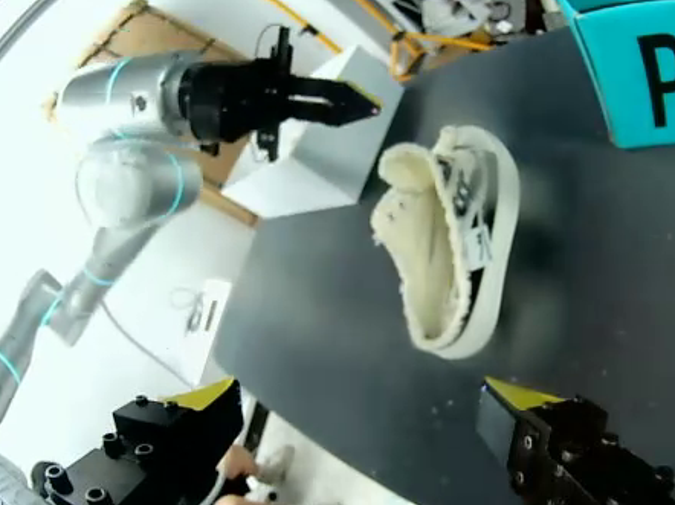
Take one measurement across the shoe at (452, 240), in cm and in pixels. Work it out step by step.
Real size ≈ 13.2 cm
Edge pixels: (372, 229), (508, 249)
Apparent size = √((508 − 372)² + (249 − 229)²) = 137 px
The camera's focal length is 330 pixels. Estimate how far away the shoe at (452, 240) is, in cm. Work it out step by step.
Distance from the camera = focal length × real size ÷ apparent size = 330 × 13.2 ÷ 137 = 31.8 cm
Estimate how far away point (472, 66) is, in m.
0.461
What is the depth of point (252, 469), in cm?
135.7
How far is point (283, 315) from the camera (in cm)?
55.7
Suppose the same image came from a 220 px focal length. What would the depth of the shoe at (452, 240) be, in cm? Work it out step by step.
Distance from the camera = focal length × real size ÷ apparent size = 220 × 13.2 ÷ 137 = 21.2 cm
